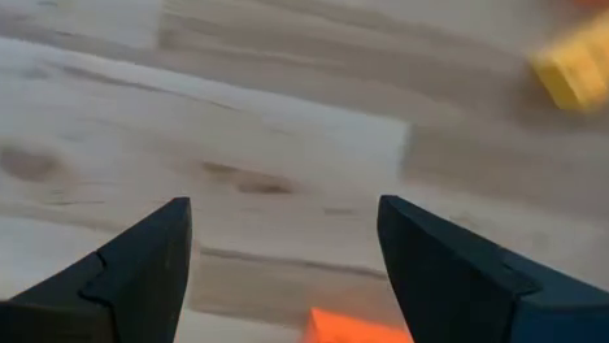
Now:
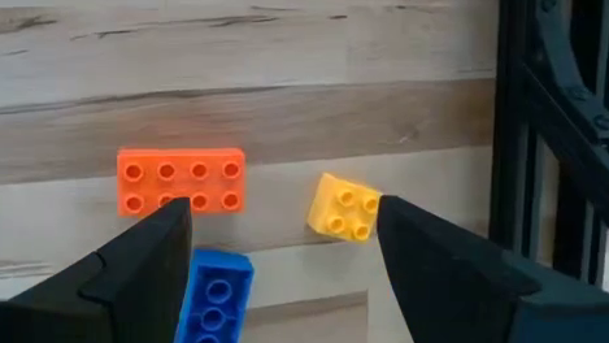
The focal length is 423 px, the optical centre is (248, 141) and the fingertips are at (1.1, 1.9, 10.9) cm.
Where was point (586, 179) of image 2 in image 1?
out of view
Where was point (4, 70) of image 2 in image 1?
[237, 222]
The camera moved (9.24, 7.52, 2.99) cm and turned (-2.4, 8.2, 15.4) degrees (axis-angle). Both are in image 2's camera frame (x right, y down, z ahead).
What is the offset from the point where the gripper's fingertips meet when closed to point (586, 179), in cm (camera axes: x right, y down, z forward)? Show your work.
Same point in image 1: out of view, so can't triangulate
Depth by eye ≈ 21.0 cm
Right of the camera ≈ 17.0 cm
Down from the camera ≈ 1.9 cm
From the fingertips = (right, down, depth) − fingertips = (17.0, 1.9, 21.0) − (1.1, 1.9, 10.9) = (15.9, 0.0, 10.1) cm
Is that point where the fingertips would close? no
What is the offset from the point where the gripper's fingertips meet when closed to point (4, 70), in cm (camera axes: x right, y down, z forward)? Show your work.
Same point in image 1: (237, 222)
Lens distortion: small
Without the rotation = (237, 222) rotated by (2.4, -8.2, -15.4) degrees = (197, 213)
Parallax in x = 197 − 4 = 193 px
Pixels from centre = 197 − 248 = -51 px
Depth = (focal length × move right − pixels from centre × move ahead) / parallax = (423 × 9.24 − (-51) × 2.99) / 193 = (3908.52 − (-152.49)) / 193 = 4061.01 / 193 = 21.0 cm
Right of the camera ≈ -12.3 cm
Down from the camera ≈ -3.6 cm
From the fingertips = (right, down, depth) − fingertips = (-12.3, -3.6, 21.0) − (1.1, 1.9, 10.9) = (-13.4, -5.5, 10.1) cm
Is that point where the fingertips would close? no
